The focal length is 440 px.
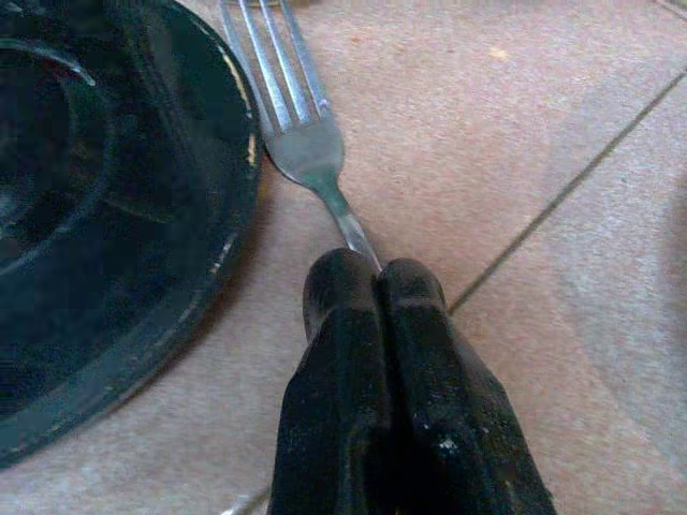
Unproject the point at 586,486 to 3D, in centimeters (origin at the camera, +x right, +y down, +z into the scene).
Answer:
(5.4, 5.2, 9.7)

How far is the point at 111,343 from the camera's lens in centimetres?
9.3

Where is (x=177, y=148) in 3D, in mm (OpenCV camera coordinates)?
(-45, -29, 114)

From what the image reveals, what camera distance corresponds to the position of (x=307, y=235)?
0.399 feet

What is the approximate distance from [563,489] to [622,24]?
162 millimetres

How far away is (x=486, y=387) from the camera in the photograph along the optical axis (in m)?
0.063

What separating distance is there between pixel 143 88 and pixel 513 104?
0.377 feet

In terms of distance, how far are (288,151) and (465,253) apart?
0.198 feet

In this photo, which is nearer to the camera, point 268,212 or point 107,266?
point 107,266

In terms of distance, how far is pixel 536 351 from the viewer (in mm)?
110

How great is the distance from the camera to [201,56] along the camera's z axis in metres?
0.127

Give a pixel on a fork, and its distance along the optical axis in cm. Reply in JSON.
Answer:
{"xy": [295, 118], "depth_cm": 13.7}

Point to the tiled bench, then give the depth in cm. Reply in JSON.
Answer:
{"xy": [515, 141], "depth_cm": 13.6}

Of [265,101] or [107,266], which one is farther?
[265,101]

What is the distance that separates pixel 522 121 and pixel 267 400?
0.115m

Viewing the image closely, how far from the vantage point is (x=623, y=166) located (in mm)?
133

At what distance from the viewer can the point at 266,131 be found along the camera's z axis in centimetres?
13.2

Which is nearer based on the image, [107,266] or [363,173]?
[107,266]

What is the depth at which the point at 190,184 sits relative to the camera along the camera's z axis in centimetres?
11.0

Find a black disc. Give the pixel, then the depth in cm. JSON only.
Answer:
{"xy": [97, 225], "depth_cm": 10.5}
